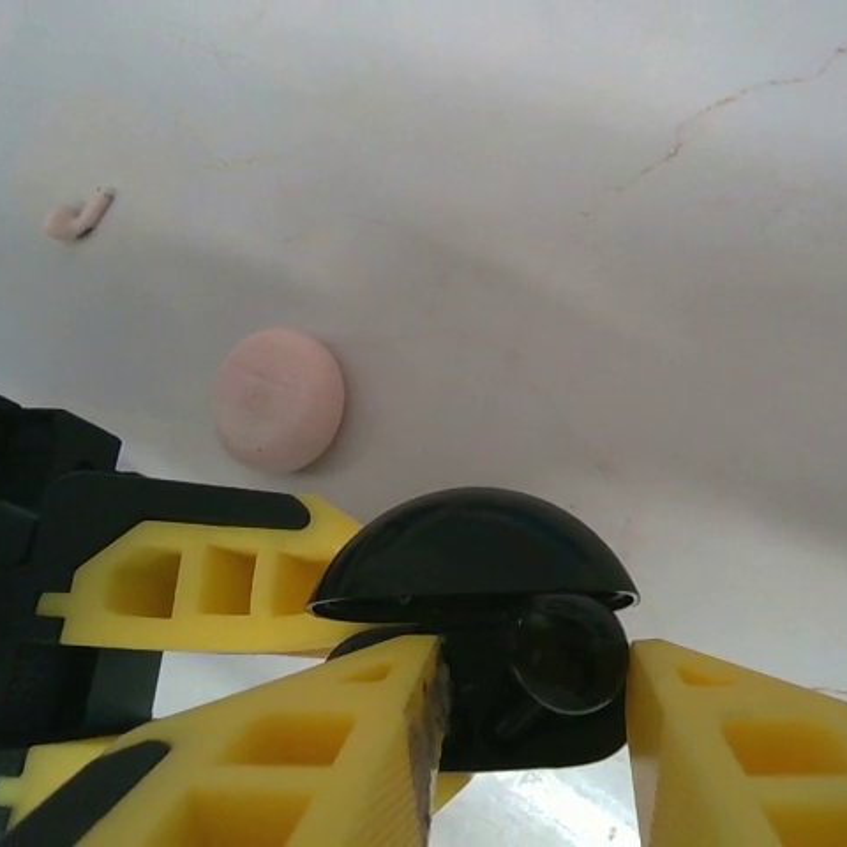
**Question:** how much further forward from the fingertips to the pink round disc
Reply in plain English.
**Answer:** Approx. 0.137 m.

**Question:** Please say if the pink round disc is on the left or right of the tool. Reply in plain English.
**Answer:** Left for the pink round disc.

